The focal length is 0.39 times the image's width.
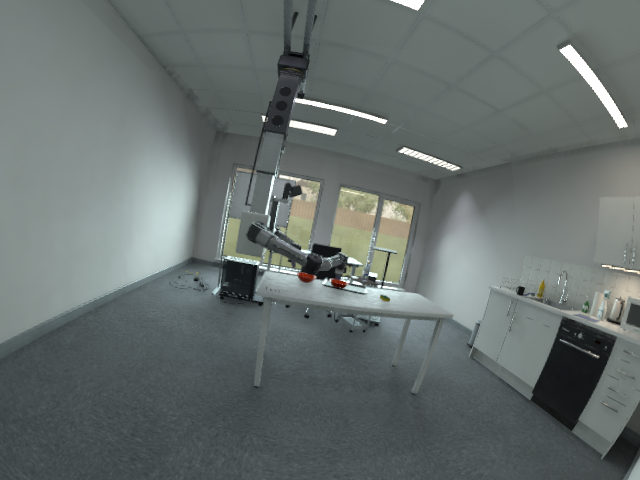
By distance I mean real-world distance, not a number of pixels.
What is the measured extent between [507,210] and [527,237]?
579mm

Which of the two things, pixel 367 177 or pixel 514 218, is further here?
pixel 367 177

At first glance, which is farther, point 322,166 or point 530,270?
point 322,166

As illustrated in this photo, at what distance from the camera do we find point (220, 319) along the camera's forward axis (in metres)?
2.489

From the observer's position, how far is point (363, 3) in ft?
3.590

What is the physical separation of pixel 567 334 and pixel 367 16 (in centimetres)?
291.3

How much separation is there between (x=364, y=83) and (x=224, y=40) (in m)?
1.422

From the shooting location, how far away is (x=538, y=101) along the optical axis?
1.376 metres

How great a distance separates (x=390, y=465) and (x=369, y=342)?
1.730 meters

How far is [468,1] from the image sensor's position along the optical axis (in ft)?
2.615

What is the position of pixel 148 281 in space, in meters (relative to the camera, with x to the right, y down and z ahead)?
(-2.397, 0.580, 2.898)

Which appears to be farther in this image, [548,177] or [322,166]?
[322,166]

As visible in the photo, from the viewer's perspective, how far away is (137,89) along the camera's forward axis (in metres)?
1.752

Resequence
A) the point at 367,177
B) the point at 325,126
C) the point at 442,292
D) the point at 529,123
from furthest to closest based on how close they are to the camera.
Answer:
the point at 367,177
the point at 442,292
the point at 325,126
the point at 529,123

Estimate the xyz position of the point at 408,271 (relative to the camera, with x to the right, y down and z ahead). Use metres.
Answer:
(1.918, 0.683, 5.166)

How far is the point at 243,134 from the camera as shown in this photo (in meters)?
4.514

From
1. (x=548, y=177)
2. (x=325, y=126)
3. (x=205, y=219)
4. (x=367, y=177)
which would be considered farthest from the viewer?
(x=367, y=177)

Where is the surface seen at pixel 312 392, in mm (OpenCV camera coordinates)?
(-55, 1119, 1603)

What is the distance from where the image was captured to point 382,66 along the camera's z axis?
179.4 cm

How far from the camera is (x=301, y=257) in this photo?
4.573ft

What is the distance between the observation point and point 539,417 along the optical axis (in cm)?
114.5

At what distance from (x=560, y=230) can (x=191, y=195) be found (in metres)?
5.538

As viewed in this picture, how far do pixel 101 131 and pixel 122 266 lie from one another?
1525 millimetres
